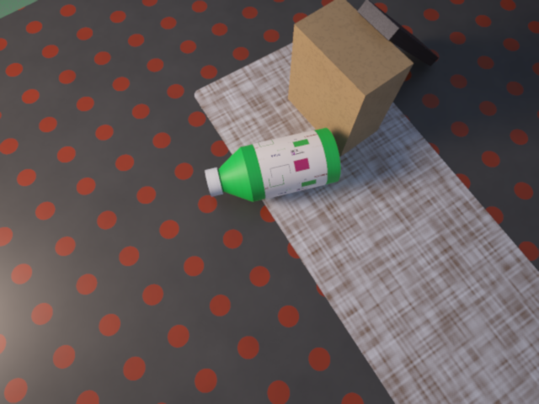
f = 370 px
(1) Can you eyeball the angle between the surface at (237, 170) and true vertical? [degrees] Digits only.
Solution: 56
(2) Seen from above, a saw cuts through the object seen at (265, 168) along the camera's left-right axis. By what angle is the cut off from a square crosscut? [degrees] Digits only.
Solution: 75
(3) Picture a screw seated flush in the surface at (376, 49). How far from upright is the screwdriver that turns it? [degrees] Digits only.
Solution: 0
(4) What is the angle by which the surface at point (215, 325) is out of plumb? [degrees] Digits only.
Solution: 90
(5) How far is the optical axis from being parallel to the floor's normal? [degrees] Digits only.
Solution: 20
